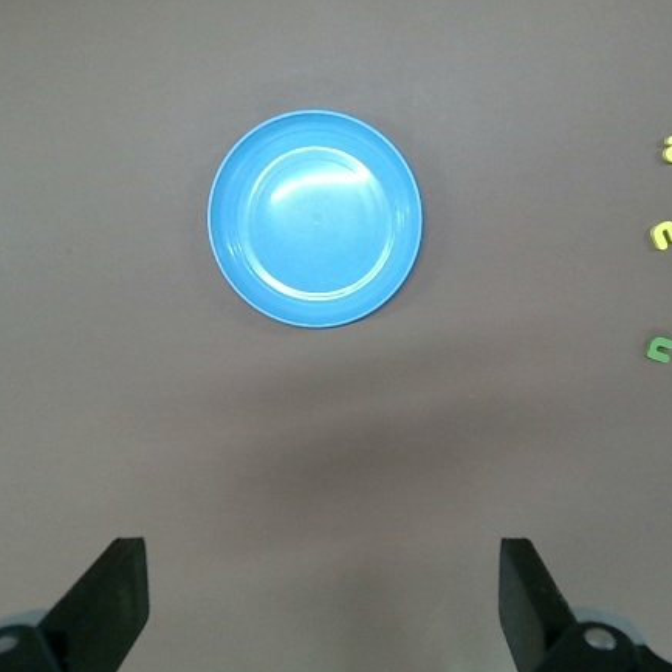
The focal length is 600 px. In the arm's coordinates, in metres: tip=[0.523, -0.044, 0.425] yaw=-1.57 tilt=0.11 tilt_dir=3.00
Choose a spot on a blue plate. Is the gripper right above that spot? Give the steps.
Blue plate: at (315, 217)
Going straight down, the gripper lands at: (358, 306)
Error right in the picture ≈ -0.040 m
Error up in the picture ≈ 0.083 m
Picture right, in the arm's axes = (cos(yaw), sin(yaw)) = (cos(-1.57), sin(-1.57)) = (0.001, -1.000)
Picture up, in the arm's axes = (-sin(yaw), cos(yaw)) = (1.000, 0.001)
Move = error right × picture right + error up × picture up = -0.040 × (0.001, -1.000) + 0.083 × (1.000, 0.001) = (0.083, 0.040) m
New position = tip + move = (0.523, -0.044) + (0.083, 0.040) = (0.606, -0.004) m
Length of the move = √(0.083² + 0.040²) = 0.092 m
Lined up (within 0.02 m)? 0.092 ≥ 0.02, so no
